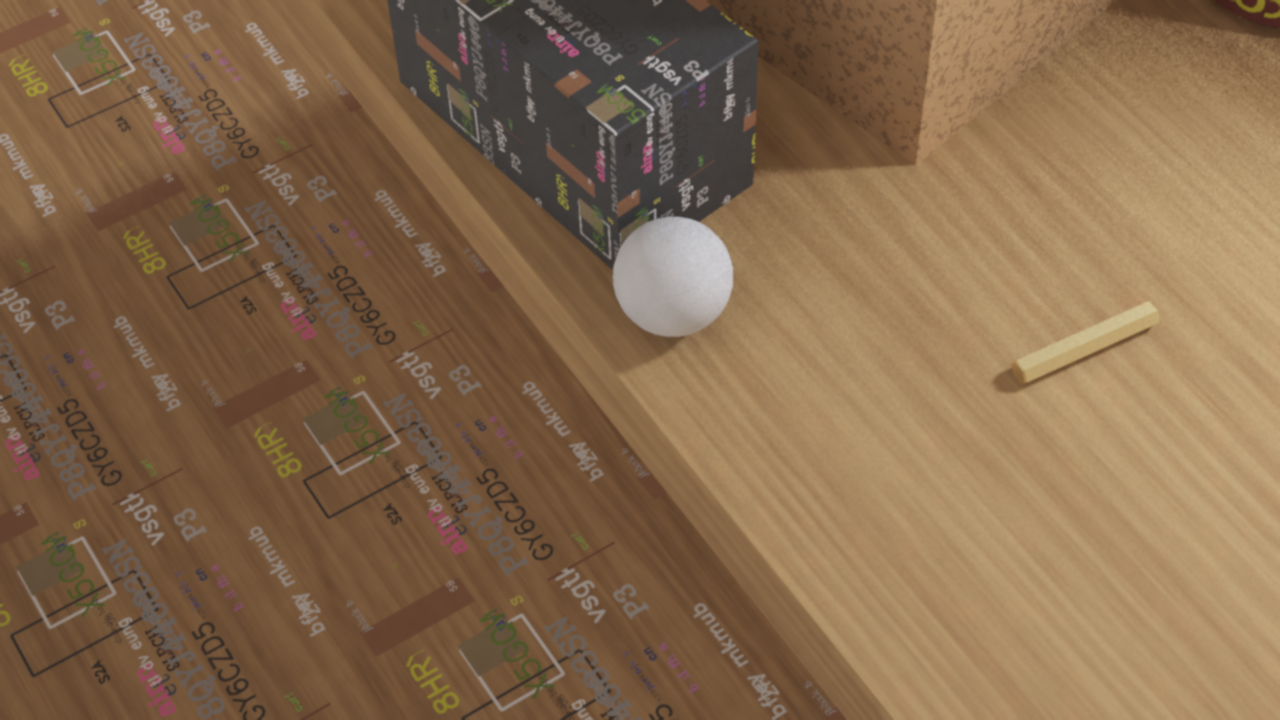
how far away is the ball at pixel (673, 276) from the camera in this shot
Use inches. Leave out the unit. 26.9
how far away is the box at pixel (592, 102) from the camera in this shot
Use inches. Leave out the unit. 26.7
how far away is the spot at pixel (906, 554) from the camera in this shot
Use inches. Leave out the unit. 26.0
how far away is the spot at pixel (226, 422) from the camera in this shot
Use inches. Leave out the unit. 64.2
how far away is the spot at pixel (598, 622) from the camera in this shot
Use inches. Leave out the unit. 59.9
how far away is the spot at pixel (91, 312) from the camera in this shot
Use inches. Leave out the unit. 66.8
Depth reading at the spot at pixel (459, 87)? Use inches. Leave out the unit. 29.3
